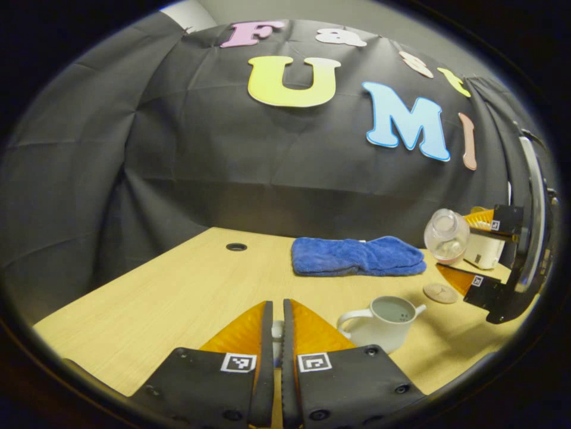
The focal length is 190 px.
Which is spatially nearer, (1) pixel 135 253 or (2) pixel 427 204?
(2) pixel 427 204

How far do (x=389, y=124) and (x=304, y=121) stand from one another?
0.318 meters

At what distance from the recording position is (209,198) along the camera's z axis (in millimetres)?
625

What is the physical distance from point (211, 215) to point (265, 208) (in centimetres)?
20.4

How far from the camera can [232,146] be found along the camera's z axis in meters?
0.579

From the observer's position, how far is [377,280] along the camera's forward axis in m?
0.372

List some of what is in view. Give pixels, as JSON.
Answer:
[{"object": "small white lid", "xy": [278, 337]}, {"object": "round wooden coaster", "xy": [440, 292]}]

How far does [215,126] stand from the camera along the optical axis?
0.561m

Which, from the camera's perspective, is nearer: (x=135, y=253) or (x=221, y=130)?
(x=221, y=130)

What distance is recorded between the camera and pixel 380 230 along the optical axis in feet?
2.042

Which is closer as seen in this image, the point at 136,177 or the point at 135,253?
the point at 136,177

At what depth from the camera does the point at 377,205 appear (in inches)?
23.79

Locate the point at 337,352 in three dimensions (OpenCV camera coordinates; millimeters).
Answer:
(24, 69, 61)

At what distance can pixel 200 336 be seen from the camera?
0.167 meters

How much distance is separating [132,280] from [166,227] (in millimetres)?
450

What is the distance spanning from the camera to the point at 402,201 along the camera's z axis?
593 millimetres

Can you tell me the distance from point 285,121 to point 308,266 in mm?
508

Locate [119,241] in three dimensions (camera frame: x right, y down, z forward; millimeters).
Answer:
(-738, 131, 604)
